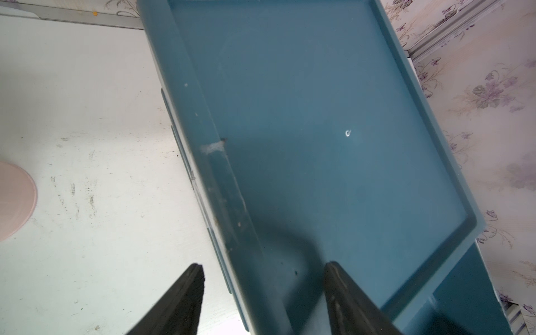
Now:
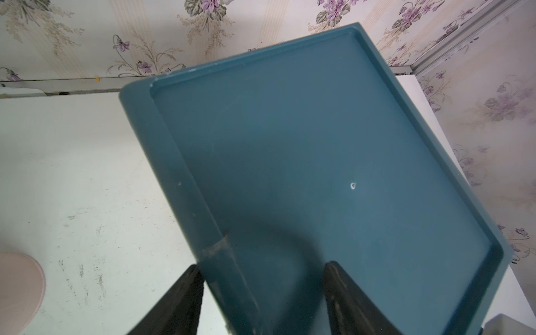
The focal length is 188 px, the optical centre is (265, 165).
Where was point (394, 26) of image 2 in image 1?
[395, 1]
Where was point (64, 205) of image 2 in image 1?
[57, 126]
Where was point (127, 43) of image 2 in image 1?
out of view
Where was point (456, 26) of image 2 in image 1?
[454, 11]
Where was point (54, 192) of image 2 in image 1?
[48, 113]
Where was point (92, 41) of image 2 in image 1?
out of view
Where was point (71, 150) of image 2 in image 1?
[67, 76]
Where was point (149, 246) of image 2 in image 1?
[140, 176]
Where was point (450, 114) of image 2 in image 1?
[440, 101]
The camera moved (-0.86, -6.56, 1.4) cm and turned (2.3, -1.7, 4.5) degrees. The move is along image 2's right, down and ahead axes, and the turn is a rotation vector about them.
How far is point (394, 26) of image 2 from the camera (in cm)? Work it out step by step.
Match in image 1: (395, 1)
Lens distortion: small, but non-square pixels can throw off triangulation
Depth by eye ≈ 43.8 cm
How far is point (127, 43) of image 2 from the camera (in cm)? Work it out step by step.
Match in image 1: out of view, so can't triangulate
Depth by eye ≈ 28.7 cm
